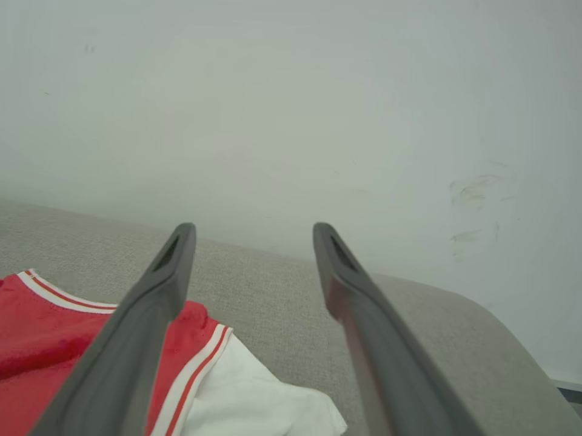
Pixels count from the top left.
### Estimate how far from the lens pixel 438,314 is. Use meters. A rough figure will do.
Approx. 0.40 meters

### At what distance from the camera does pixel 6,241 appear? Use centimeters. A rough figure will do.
Approx. 32 centimeters

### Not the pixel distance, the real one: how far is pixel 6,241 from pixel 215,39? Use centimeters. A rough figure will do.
Approx. 43 centimeters

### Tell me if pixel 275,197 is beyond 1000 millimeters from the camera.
No

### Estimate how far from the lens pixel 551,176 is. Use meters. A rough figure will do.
Approx. 0.55 meters

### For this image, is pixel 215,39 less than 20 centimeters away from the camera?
No

